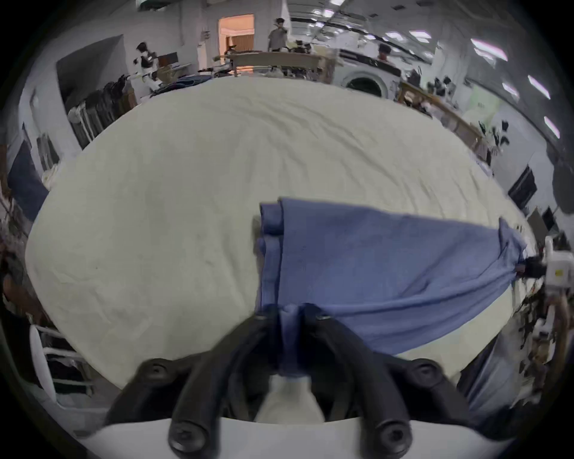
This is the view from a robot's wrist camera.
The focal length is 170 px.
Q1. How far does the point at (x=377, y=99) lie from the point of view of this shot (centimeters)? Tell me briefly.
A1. From where the picture was taken, the point at (x=377, y=99) is about 63.5 cm away.

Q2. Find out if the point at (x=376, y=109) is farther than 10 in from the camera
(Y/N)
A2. Y

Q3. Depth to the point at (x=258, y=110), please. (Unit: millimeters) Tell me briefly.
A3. The range from the camera to the point at (x=258, y=110) is 314 mm.

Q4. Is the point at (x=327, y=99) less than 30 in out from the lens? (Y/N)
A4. Y

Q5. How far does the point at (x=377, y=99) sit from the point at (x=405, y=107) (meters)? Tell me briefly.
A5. Measured point to point, the point at (x=405, y=107) and the point at (x=377, y=99) are 0.259 m apart.

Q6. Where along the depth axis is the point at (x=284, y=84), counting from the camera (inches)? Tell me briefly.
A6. Seen from the camera, the point at (x=284, y=84) lies at a depth of 20.7 in.

